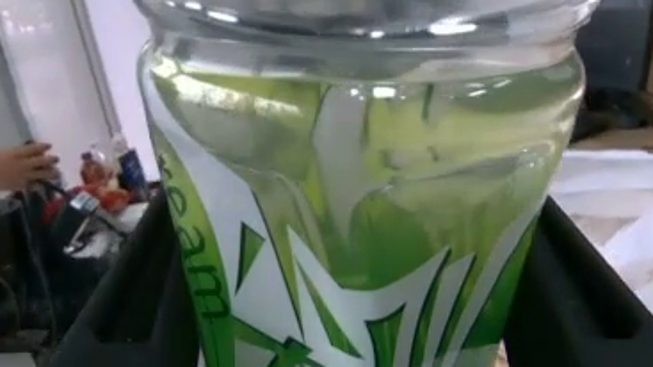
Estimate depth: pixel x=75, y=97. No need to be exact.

313 cm

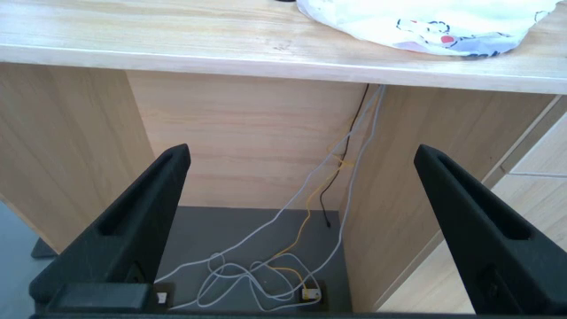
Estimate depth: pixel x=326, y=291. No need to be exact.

108 cm

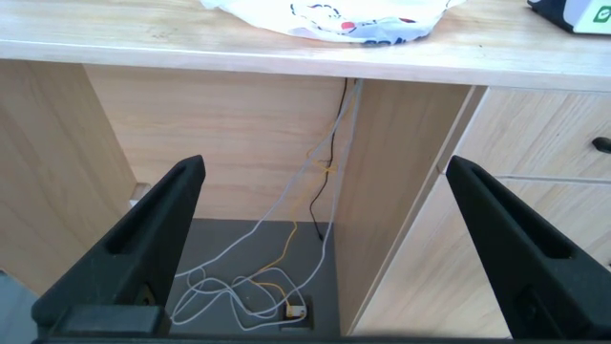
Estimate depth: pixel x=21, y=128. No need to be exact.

66 cm

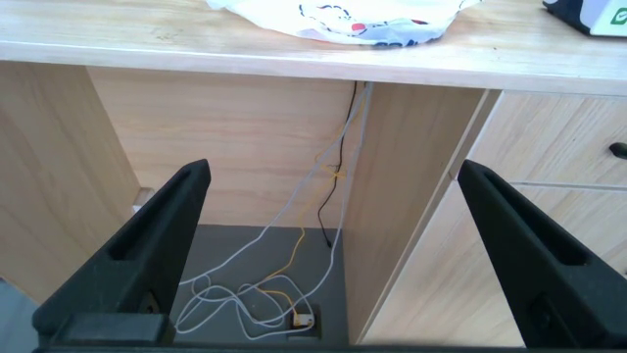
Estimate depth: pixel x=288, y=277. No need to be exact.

116 cm

